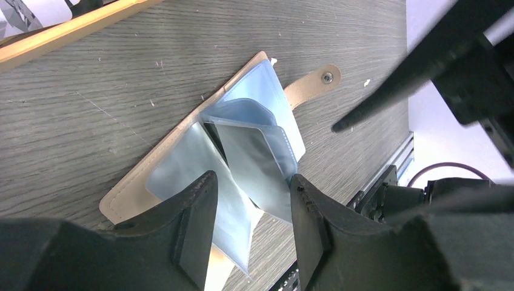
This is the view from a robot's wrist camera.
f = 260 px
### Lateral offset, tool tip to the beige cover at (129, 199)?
Left 6.3 cm.

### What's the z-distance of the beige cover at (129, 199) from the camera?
~13.4 cm.

